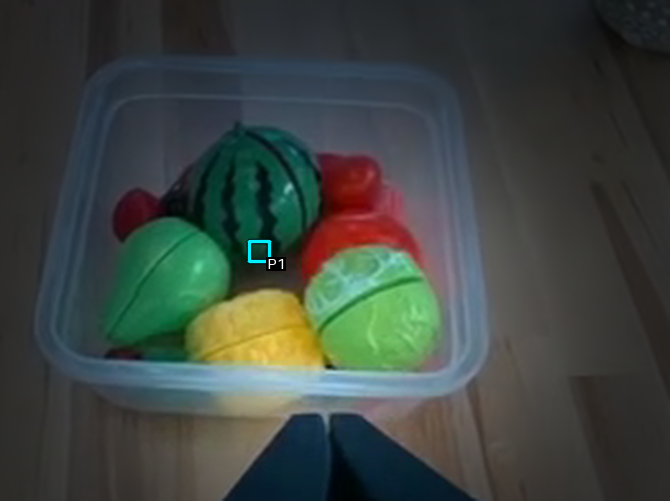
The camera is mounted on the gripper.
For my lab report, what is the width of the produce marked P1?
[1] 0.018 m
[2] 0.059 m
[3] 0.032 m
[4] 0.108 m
2

